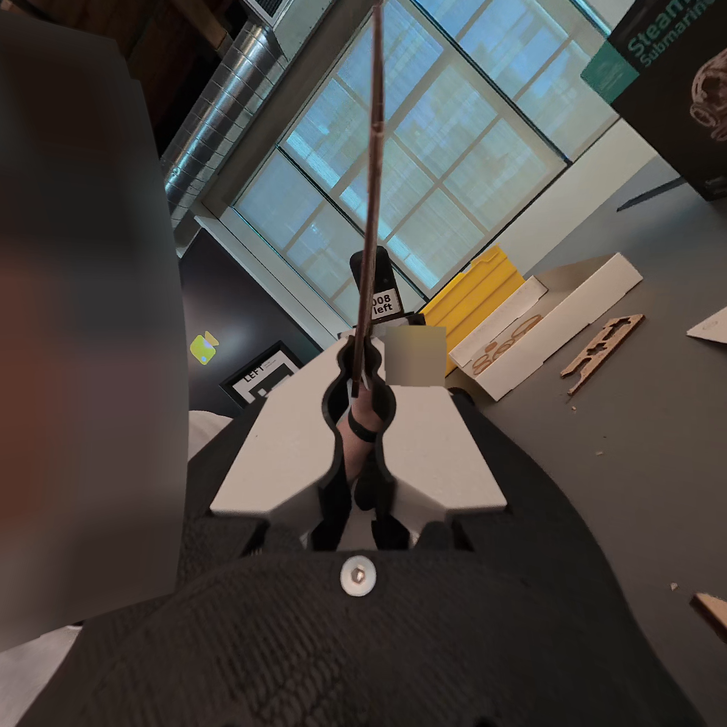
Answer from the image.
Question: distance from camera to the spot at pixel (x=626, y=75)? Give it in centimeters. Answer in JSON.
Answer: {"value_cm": 25.2}

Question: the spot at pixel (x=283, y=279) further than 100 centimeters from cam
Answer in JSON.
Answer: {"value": true}

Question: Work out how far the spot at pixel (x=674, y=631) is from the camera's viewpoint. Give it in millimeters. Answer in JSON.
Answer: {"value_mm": 96}

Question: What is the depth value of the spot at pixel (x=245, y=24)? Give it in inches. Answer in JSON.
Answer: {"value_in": 77.6}

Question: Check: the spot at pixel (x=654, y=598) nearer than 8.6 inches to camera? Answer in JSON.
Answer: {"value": true}

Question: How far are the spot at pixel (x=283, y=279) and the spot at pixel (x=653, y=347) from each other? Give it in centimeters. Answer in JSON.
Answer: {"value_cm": 311.8}

